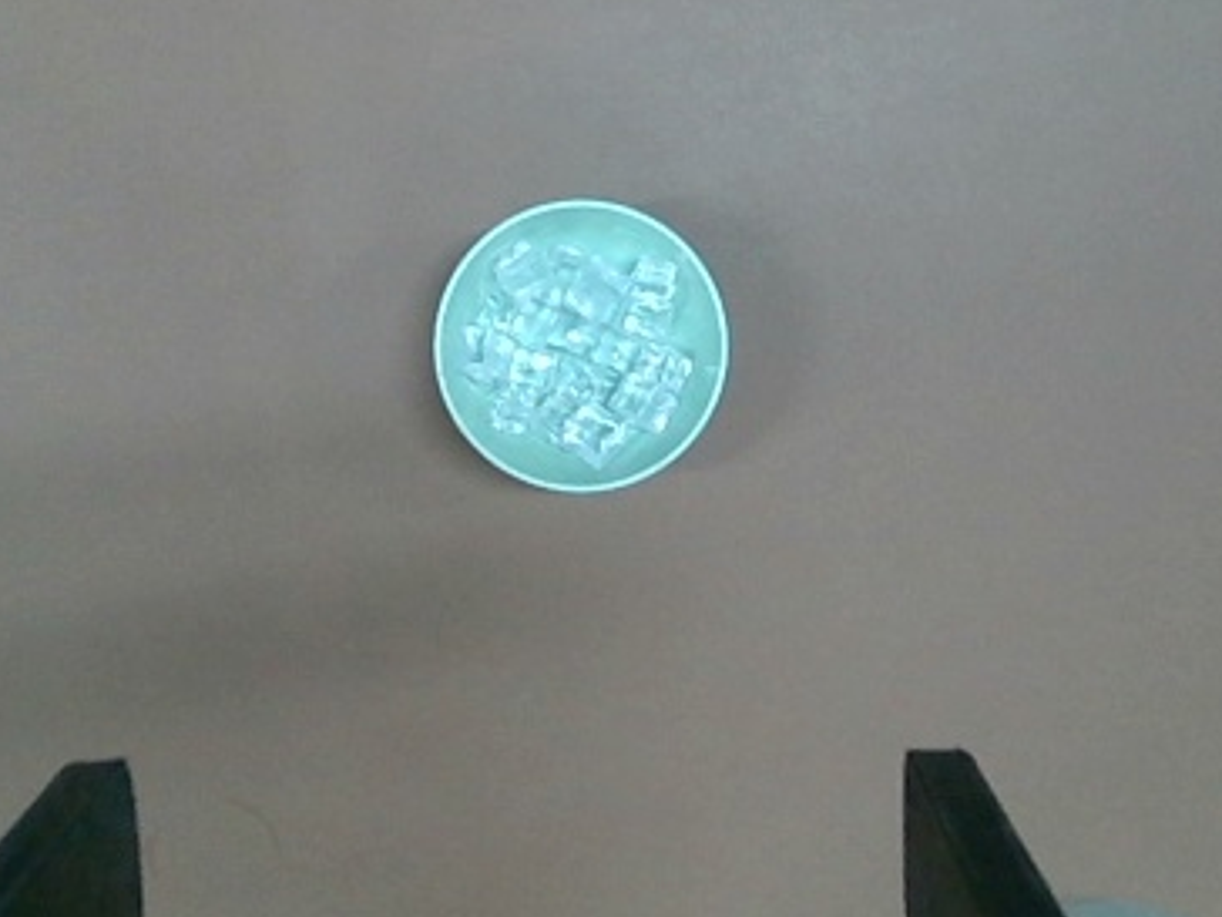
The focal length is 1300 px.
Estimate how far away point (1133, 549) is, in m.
0.65
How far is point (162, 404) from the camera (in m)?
0.64
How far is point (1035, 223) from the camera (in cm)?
64.2
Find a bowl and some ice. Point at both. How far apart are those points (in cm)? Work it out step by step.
Bowl: at (481, 428), depth ≈ 60.8 cm
Ice: at (585, 347), depth ≈ 61.7 cm
Offset in the image plane ≈ 6.1 cm
Depth offset = 61.7 − 60.8 = 0.9 cm
Distance = √(offset in the image plane² + depth offset²) = √(6.1² + 0.9²) = 6.2 cm
